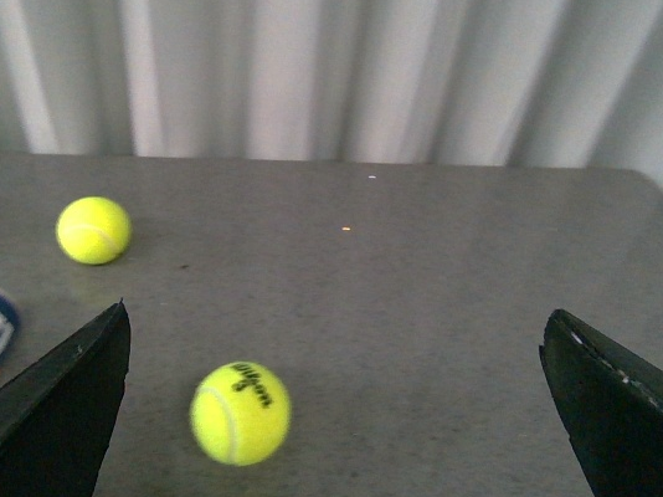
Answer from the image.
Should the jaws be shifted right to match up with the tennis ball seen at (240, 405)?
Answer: No.
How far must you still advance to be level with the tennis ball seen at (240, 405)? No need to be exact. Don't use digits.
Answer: One hundred thirty-eight millimetres.
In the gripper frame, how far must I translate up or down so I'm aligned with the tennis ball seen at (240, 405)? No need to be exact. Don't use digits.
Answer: Down two hundred one millimetres.
